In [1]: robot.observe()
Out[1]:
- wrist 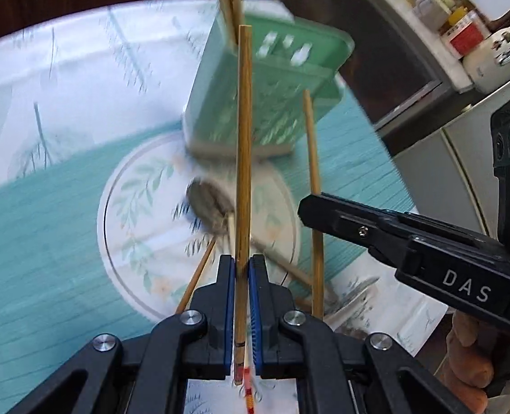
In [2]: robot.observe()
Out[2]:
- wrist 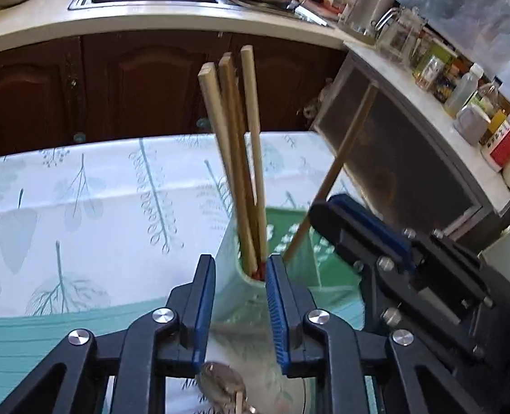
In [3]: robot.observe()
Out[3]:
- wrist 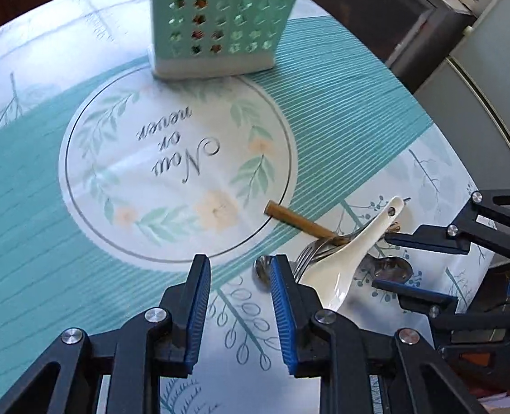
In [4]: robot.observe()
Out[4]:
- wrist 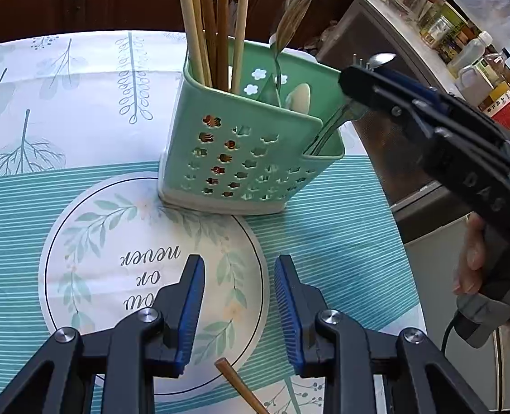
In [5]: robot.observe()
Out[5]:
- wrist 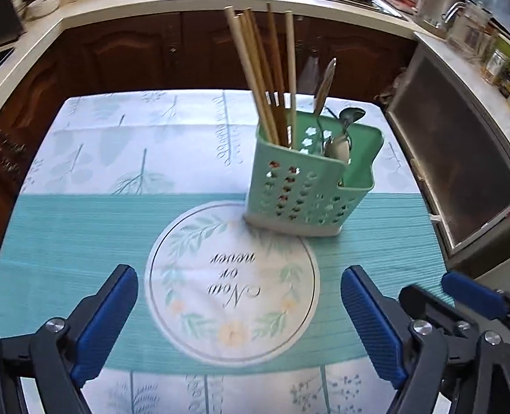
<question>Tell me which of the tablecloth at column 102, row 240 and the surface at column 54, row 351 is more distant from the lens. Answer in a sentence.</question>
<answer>The tablecloth at column 102, row 240 is the more distant one.</answer>
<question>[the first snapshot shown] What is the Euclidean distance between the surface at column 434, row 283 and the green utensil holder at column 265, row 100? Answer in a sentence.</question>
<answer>I get 186 mm.</answer>
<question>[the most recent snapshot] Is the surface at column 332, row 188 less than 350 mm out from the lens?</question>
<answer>yes</answer>
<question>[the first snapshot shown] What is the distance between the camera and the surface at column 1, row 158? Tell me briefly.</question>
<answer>About 205 mm from the camera.</answer>
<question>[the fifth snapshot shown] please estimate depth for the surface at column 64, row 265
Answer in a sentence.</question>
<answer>Its depth is about 303 mm.</answer>
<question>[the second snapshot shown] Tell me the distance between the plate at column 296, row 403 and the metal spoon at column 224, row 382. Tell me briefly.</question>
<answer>Around 91 mm, point to point.</answer>
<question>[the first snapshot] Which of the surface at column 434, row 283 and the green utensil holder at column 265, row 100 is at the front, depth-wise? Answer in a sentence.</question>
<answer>The surface at column 434, row 283 is closer to the camera.</answer>
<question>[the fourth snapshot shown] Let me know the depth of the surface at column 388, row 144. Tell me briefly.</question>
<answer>About 721 mm from the camera.</answer>
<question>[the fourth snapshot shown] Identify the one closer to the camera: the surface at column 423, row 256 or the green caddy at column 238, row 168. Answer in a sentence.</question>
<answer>The nearer one is the green caddy at column 238, row 168.</answer>
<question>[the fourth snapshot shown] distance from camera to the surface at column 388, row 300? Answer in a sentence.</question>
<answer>It's about 320 mm away.</answer>
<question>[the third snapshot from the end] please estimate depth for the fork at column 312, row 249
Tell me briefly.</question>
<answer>Depth: 222 mm.</answer>
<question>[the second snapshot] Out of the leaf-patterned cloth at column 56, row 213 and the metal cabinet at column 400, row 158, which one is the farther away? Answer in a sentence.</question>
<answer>The farther one is the metal cabinet.</answer>
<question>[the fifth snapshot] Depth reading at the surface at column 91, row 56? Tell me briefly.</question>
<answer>655 mm.</answer>
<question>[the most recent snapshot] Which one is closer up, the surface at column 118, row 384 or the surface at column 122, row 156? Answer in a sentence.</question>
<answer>The surface at column 118, row 384 is closer to the camera.</answer>
